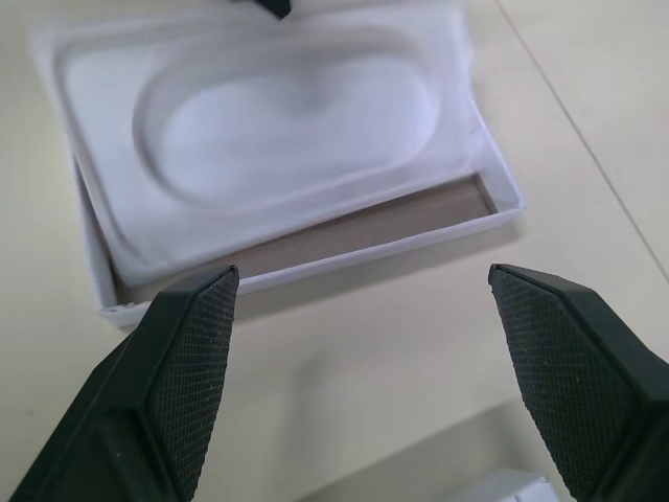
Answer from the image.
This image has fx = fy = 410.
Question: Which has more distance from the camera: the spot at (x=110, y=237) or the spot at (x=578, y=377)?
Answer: the spot at (x=110, y=237)

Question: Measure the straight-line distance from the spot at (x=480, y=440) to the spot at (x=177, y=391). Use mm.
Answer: 141 mm

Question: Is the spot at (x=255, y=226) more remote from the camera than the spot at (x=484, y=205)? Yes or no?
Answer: no

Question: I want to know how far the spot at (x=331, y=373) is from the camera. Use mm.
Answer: 163 mm

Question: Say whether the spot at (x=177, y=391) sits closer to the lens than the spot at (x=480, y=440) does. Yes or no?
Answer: yes

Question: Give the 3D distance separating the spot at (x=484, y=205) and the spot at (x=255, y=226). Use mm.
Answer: 118 mm

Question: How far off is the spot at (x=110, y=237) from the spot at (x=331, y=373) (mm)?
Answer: 100 mm

